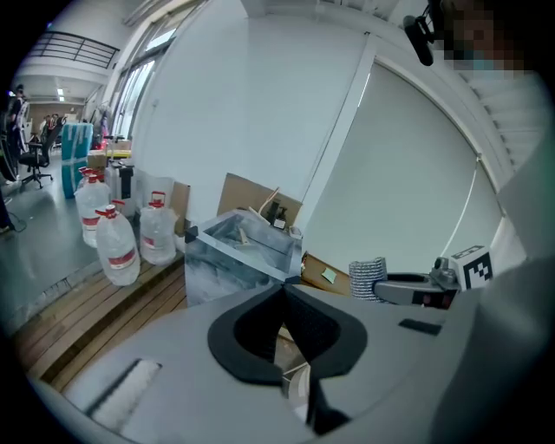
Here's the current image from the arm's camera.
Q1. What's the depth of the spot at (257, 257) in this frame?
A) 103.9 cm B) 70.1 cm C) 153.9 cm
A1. B)

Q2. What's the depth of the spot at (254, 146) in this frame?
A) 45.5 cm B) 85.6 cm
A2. B)

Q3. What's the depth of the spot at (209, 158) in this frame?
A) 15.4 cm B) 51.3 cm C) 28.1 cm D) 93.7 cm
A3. D)

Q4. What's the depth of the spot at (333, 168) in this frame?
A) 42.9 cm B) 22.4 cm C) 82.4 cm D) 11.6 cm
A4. C)

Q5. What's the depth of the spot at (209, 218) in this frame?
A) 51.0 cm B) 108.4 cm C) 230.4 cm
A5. B)

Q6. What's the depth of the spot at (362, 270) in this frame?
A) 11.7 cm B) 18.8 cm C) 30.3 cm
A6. B)

